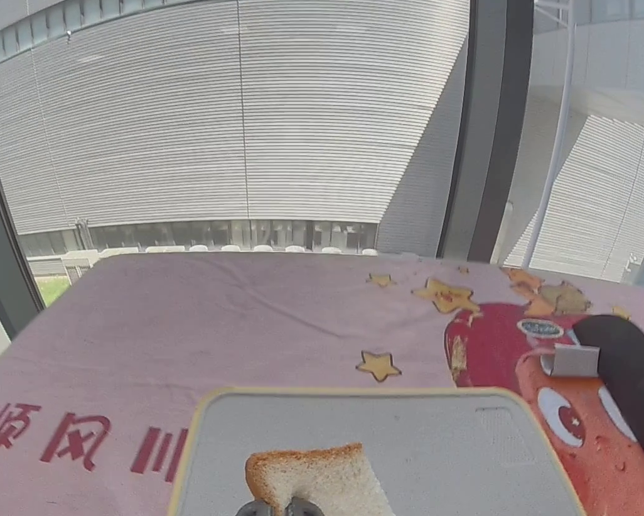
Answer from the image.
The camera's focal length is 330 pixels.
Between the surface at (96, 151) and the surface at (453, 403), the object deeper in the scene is the surface at (96, 151).
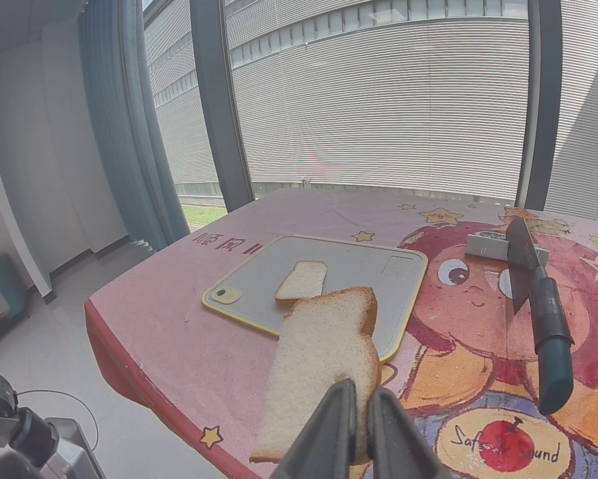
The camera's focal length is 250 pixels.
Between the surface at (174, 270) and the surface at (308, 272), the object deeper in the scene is the surface at (174, 270).
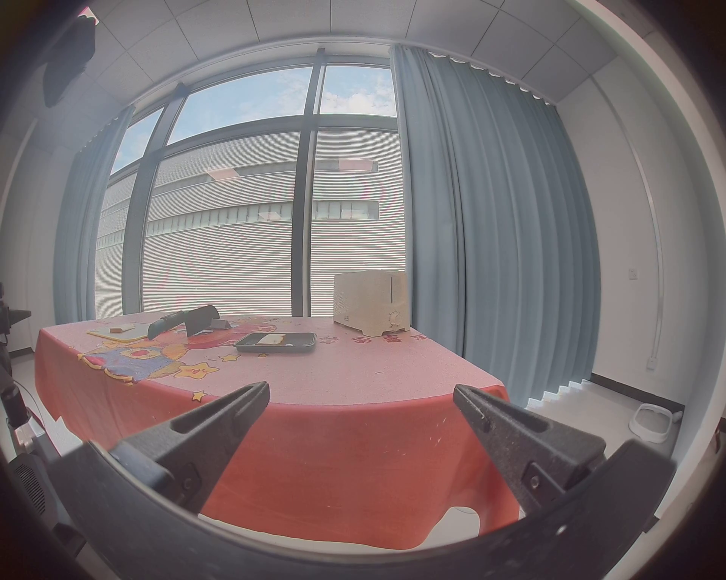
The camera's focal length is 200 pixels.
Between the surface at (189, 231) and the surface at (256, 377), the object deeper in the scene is the surface at (189, 231).
